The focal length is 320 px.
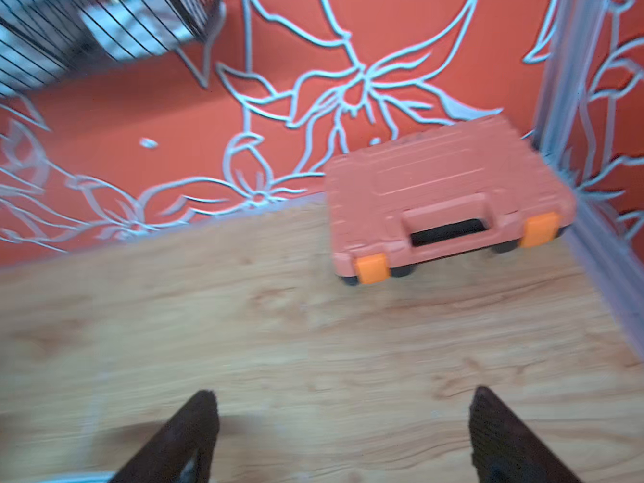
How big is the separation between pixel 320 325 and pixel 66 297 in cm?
41.4

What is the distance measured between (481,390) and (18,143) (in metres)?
0.651

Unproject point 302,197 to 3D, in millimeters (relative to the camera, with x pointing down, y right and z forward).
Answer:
(-70, -31, 535)

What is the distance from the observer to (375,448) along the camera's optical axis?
11.41 inches

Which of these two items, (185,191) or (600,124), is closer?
(600,124)

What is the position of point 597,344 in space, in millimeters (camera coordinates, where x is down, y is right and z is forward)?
(88, 255, 286)

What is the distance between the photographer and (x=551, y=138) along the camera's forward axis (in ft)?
1.452

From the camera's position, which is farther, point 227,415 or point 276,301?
point 276,301

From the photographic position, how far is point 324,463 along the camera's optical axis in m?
0.295

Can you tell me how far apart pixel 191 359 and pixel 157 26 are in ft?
1.046

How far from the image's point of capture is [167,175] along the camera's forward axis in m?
0.537

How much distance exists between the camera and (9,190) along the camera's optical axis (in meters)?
0.550

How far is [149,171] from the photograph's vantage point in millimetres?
533

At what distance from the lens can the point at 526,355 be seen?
0.297 meters

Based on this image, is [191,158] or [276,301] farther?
[191,158]

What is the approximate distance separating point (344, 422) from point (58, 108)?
0.521 m

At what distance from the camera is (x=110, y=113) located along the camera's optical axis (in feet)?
1.525

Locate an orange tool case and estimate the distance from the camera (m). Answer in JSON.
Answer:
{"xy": [441, 196], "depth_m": 0.372}
